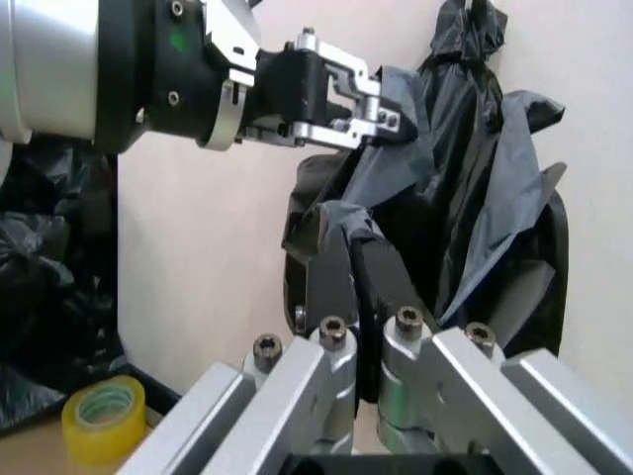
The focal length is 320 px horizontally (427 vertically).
The camera sees point <87, 326> at a depth of 678 mm.
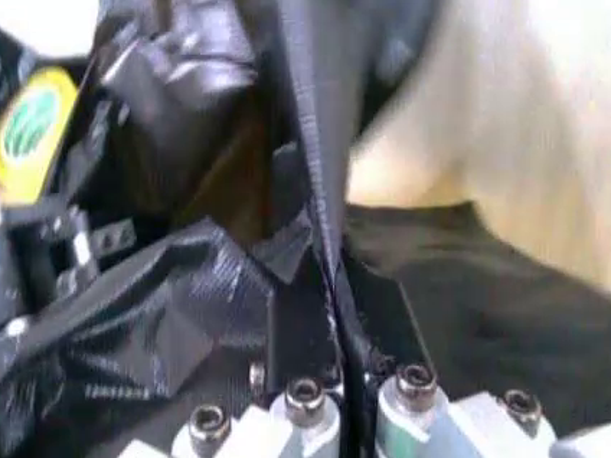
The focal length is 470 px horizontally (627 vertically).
The camera sees point <6, 133> at a depth of 546 mm.
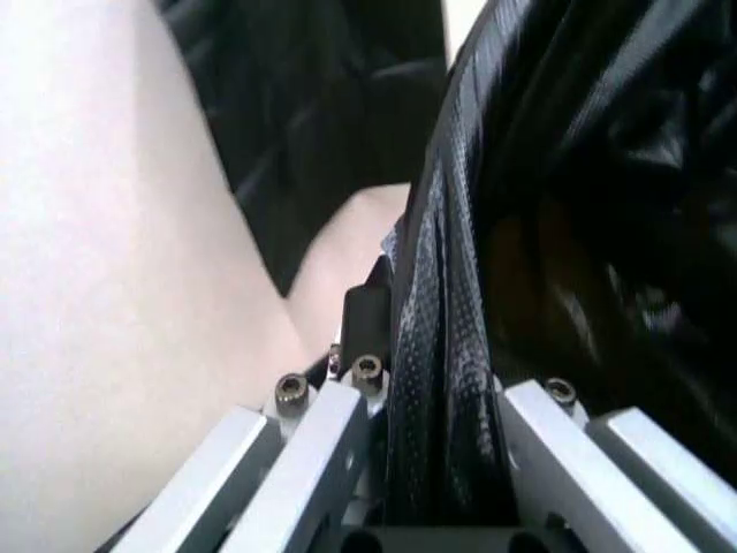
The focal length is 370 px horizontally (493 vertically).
The camera sees point <91, 280> at a depth of 376 mm.
